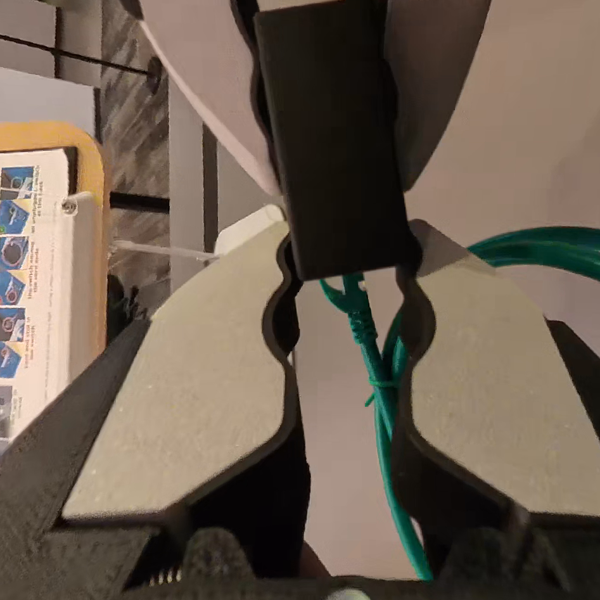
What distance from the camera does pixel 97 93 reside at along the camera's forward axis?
4831mm

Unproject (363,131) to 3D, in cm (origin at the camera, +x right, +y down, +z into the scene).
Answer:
(1.2, -3.3, 9.5)

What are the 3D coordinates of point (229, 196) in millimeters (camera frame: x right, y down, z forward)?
(-79, -121, 592)

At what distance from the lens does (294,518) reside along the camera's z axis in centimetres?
40.1

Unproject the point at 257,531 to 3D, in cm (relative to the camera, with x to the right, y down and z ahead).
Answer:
(-0.6, 3.3, 7.7)

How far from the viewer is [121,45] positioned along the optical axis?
420.2cm

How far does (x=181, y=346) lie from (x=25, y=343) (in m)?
0.390

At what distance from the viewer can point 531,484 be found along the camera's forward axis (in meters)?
0.064

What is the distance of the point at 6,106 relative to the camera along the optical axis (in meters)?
4.425

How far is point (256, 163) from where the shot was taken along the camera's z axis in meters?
0.133

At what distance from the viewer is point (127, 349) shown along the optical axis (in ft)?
0.296

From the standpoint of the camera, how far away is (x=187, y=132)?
0.716 meters

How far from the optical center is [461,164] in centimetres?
29.4
